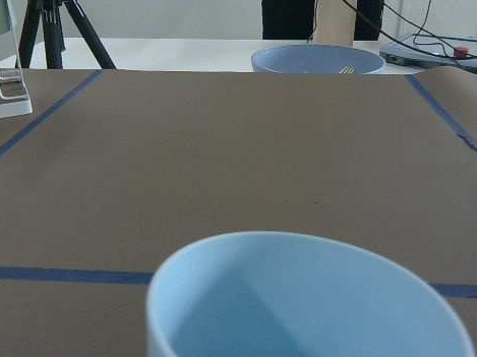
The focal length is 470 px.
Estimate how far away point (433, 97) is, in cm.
52.1
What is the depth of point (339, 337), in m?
0.163
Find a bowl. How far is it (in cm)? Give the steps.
Pixel: (300, 57)
Endpoints: (251, 57), (382, 59)
Apparent span = √((382 - 251)² + (59 - 57)²) = 131 px
Real span ≈ 19.7 cm
Depth = focal length · real span / apparent span = 470 · 19.7 / 131 = 70.7 cm
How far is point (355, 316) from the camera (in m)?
0.160
